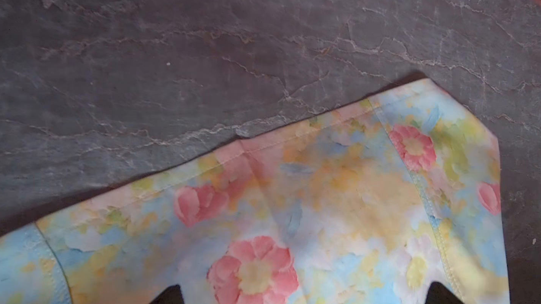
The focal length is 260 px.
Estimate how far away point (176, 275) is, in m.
0.161
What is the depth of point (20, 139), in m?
0.159
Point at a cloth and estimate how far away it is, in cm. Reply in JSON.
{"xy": [305, 230], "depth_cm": 17.7}
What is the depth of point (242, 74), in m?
0.205
